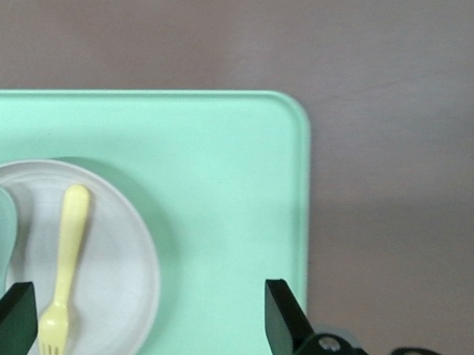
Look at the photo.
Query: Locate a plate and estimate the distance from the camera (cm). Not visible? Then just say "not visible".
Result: 115,257, 35 cm
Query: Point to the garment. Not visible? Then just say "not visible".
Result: not visible
